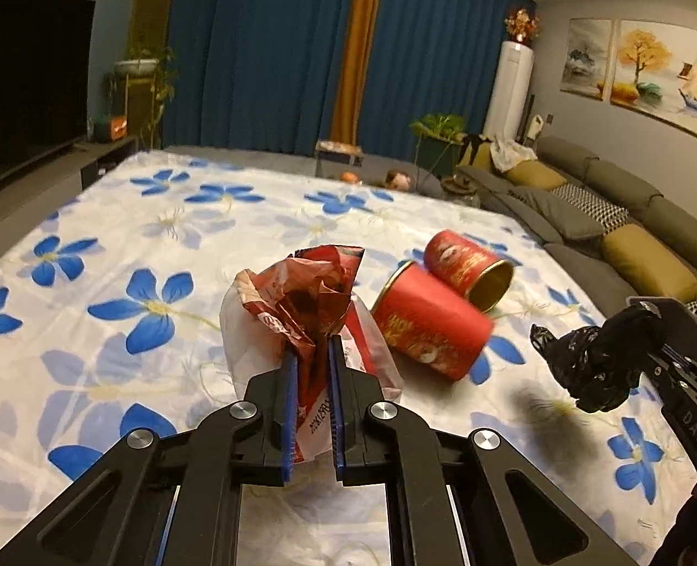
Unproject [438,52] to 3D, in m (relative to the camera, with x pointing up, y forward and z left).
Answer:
(2.217, 2.616, -0.949)

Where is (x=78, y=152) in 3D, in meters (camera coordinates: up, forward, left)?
(0.687, 1.242, 1.424)

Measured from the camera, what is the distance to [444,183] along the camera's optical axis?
98.6 centimetres

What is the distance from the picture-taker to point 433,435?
0.227 feet

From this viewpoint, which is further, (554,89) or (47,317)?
(554,89)

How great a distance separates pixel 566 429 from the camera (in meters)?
0.216

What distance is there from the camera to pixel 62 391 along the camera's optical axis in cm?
14.8

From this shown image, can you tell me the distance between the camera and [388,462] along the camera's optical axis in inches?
2.57

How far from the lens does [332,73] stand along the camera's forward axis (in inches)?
105.34

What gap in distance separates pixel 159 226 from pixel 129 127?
2.020 metres

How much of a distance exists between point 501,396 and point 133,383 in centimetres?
27.0

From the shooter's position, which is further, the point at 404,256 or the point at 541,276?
the point at 541,276

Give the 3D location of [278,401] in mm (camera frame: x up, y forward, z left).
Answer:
(-31, 81, 17)

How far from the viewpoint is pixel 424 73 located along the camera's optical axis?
274.5 cm

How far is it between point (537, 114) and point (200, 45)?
3356 mm

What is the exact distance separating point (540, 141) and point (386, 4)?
1897mm

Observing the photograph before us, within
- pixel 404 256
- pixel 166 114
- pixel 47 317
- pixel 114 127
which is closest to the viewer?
pixel 47 317

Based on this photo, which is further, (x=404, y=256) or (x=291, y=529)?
(x=404, y=256)

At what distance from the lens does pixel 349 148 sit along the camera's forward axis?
1747mm

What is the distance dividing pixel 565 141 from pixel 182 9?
3667 millimetres

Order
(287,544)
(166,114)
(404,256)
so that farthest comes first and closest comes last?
(166,114) > (404,256) > (287,544)

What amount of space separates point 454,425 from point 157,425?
0.191 metres

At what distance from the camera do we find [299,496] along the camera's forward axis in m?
0.150
